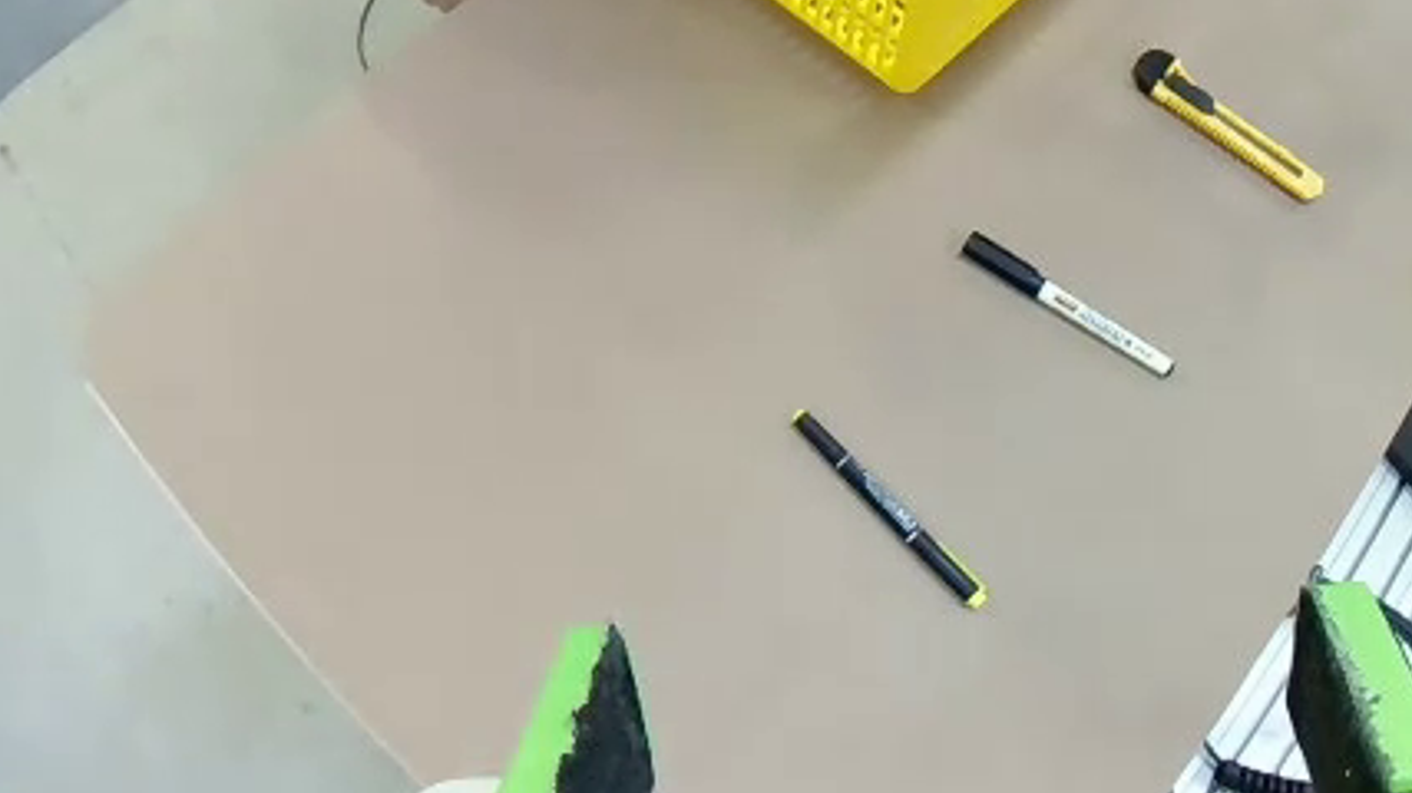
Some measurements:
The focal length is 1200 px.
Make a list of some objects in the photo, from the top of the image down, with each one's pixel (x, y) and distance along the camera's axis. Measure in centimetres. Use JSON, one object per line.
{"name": "yellow utility knife", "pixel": [1159, 74], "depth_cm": 75.1}
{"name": "black and yellow marker", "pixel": [851, 470], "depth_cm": 59.8}

